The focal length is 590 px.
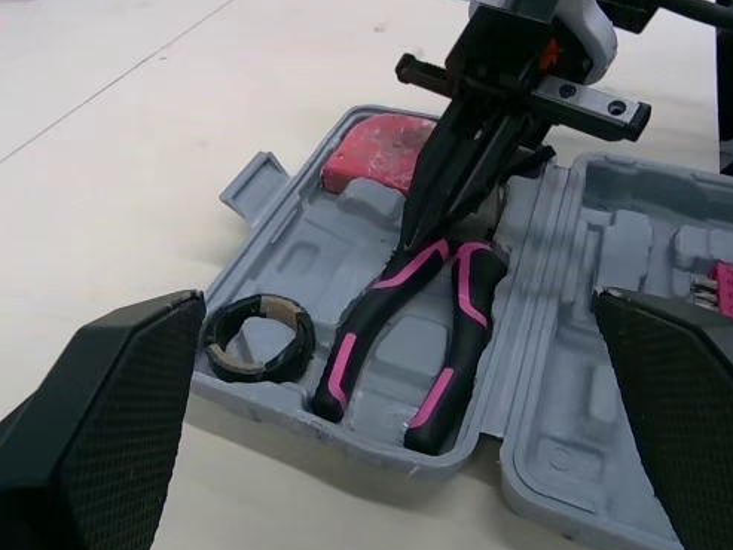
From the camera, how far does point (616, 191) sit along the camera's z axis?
30.0cm

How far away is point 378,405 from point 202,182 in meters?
0.177

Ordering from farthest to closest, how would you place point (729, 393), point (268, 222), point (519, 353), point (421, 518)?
1. point (268, 222)
2. point (519, 353)
3. point (421, 518)
4. point (729, 393)

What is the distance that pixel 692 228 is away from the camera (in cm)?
26.8

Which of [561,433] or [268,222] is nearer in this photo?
[561,433]

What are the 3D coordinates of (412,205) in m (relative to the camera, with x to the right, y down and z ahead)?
(0.019, -0.030, 0.250)

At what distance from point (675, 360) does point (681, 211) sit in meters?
0.250

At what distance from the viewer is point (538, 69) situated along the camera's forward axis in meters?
0.223

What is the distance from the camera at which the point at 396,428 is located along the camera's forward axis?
0.212 m

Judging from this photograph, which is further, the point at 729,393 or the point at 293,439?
the point at 293,439

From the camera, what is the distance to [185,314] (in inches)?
3.55

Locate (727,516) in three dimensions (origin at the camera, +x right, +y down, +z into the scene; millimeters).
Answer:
(42, 28, 69)

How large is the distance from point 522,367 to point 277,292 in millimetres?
107

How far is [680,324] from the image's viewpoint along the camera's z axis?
78 mm

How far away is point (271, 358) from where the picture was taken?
0.755ft

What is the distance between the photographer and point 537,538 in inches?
7.52

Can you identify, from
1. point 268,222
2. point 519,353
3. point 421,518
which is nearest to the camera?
point 421,518

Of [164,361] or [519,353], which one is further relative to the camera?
[519,353]

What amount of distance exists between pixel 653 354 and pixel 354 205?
0.212 metres

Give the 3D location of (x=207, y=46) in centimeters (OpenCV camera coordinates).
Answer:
(-12.4, -17.7, 44.6)

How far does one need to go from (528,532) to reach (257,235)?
0.532 feet

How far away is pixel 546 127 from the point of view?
0.847 feet

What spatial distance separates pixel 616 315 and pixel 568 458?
0.396ft
